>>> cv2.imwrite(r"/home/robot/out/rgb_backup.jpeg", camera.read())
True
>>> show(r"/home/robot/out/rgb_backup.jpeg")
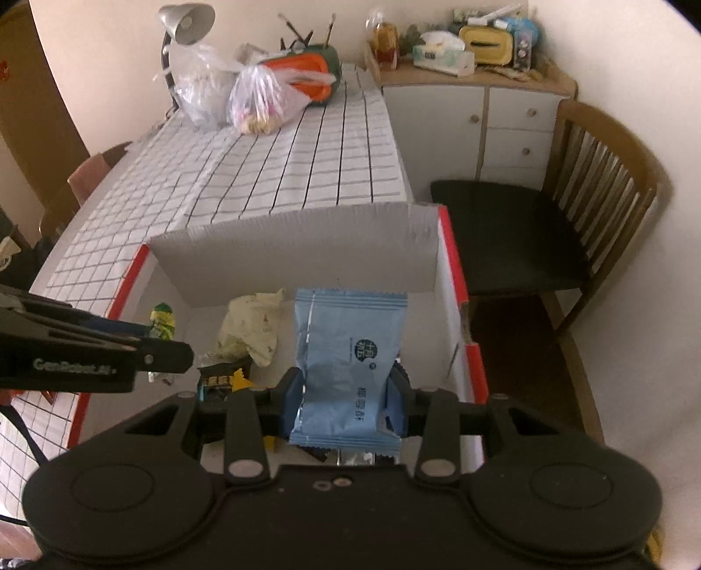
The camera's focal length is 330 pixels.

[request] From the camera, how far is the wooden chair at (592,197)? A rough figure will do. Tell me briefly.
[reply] About 67 cm from the camera.
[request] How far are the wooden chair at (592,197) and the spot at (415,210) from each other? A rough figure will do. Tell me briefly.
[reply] They're about 78 cm apart.
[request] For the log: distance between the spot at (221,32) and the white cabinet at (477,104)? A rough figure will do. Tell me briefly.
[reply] 86 cm
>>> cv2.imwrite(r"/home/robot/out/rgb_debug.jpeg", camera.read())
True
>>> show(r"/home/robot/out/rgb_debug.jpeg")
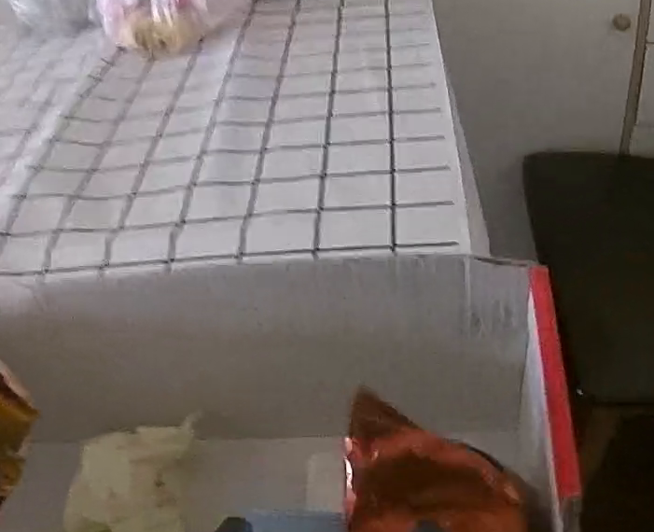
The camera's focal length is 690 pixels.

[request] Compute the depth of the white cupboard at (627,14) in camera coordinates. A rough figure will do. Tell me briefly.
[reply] Somewhere near 81 cm.
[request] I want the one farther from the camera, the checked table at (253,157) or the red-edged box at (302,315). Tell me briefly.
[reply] The checked table sits farther back.
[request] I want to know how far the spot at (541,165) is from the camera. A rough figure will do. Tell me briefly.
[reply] That's 96 cm.
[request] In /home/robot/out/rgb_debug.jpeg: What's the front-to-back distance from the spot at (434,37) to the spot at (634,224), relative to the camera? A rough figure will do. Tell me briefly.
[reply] 25 cm more distance.
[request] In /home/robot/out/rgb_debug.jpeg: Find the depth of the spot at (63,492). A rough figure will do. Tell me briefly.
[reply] 32 cm from the camera.
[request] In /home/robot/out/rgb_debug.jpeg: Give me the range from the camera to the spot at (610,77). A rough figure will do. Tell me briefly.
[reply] The camera is 87 cm from the spot at (610,77).
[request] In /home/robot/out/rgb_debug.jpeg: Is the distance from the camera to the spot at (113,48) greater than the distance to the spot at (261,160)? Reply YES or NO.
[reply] YES
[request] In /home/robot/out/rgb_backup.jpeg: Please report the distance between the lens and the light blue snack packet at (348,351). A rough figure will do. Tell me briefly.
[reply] Roughly 14 cm from the viewpoint.
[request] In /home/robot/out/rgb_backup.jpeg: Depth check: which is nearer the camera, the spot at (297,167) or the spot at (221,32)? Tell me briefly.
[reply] It's the spot at (297,167).
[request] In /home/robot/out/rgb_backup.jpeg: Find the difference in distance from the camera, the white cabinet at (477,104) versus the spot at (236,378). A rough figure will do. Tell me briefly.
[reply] By about 47 cm.
